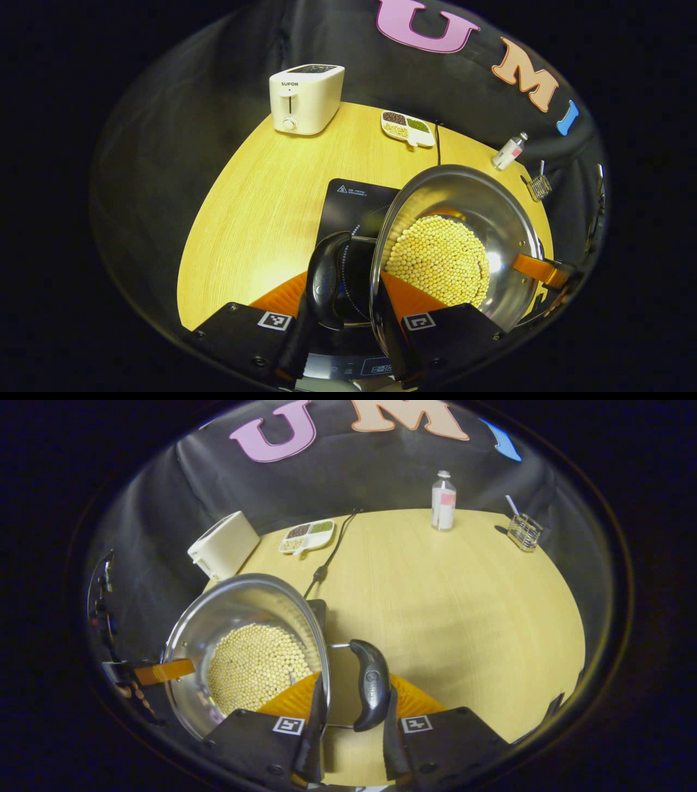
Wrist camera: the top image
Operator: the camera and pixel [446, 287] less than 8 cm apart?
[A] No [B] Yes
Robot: A
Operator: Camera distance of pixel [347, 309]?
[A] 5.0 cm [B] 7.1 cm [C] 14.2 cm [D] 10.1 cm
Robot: C
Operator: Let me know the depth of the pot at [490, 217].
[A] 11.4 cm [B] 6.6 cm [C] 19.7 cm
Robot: C
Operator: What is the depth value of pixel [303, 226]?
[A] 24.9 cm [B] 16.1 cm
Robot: A
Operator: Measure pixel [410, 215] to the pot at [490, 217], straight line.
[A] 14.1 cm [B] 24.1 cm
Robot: A
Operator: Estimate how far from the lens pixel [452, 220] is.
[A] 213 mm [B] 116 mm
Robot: A
